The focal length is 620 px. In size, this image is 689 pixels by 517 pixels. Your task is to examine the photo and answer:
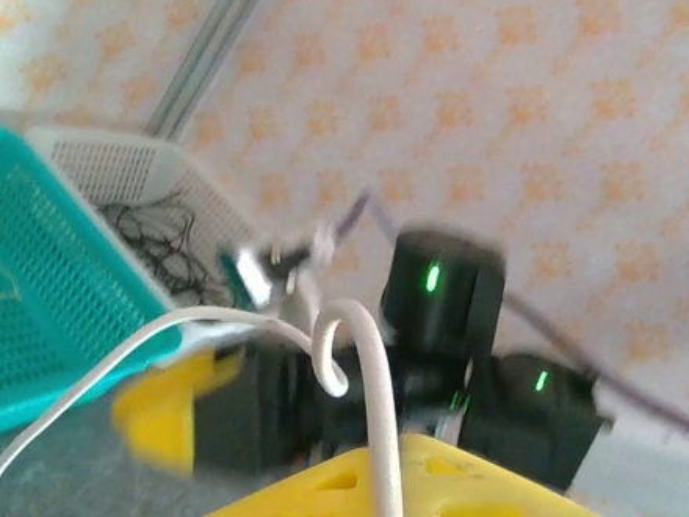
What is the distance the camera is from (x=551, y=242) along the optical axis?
2.368 feet

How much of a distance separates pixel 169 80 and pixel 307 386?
0.707m

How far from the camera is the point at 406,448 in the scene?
0.283 feet

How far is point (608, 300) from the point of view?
701 millimetres

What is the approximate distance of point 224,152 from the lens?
3.027 ft

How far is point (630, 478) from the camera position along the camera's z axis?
0.345m

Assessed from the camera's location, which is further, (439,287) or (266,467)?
(439,287)

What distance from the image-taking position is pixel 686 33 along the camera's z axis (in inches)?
24.51

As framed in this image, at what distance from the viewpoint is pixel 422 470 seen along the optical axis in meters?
0.079

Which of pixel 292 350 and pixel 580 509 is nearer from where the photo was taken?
pixel 580 509

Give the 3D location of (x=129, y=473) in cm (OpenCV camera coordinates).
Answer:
(-19.9, 20.0, 59.3)

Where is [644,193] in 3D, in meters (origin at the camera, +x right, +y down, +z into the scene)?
(0.338, -0.073, 0.666)

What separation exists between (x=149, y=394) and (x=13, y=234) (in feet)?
1.465

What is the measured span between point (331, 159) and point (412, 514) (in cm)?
79.1

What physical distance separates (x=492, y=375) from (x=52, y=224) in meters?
0.520

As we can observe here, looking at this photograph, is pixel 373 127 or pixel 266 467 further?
pixel 373 127

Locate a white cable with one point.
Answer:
(382,445)

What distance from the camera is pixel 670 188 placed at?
0.652 m
